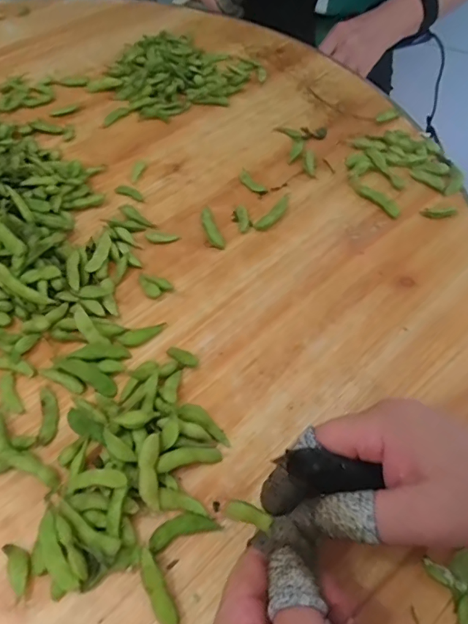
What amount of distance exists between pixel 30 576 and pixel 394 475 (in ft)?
0.73

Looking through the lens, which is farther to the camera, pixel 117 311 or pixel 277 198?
pixel 277 198

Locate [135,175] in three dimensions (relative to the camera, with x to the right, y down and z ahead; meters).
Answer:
(-0.108, -0.150, 0.515)

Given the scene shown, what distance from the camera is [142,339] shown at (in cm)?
37.9

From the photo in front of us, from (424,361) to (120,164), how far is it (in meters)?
0.38

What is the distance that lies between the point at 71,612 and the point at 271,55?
0.68 meters

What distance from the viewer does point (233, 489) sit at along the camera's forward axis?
31.3 cm

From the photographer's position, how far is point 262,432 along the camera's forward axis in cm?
33.2

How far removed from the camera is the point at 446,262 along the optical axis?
419mm

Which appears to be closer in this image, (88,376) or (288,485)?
(288,485)

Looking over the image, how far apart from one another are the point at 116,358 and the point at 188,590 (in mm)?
169

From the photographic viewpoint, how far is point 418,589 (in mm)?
275

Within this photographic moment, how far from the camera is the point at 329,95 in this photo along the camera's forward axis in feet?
1.94

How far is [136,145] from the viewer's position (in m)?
0.55

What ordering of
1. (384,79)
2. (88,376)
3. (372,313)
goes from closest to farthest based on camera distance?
(88,376) < (372,313) < (384,79)

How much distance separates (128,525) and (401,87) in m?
1.01

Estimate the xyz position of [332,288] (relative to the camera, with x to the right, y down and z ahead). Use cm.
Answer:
(8.6, -2.1, 41.1)

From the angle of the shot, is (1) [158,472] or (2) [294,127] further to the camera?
(2) [294,127]

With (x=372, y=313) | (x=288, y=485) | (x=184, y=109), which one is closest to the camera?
(x=288, y=485)

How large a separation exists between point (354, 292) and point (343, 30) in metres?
0.48

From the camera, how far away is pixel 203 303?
0.40 meters

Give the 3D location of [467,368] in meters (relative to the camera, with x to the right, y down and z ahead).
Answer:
(0.179, 0.043, 0.360)

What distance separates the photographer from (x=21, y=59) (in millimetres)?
703
